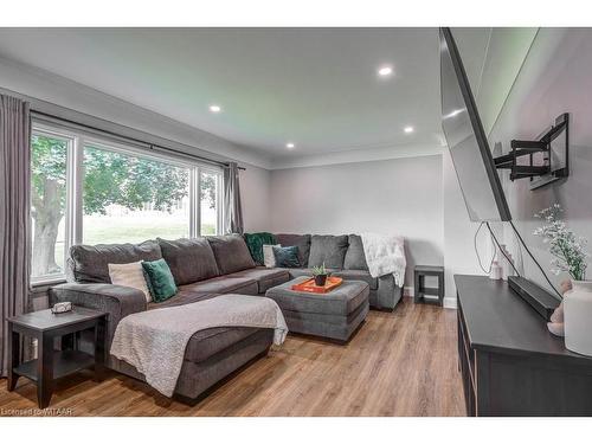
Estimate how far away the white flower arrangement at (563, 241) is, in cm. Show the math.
Edge pixels: (544, 208), (582, 280)
Physical size ≈ 26.8 cm
Size in pixels = √((582 − 544)² + (280 − 208)²) = 81 px
Focal length ≈ 300 px
Distance = focal length × physical size / size in pixels = 300 × 26.8 / 81 = 99.3 cm
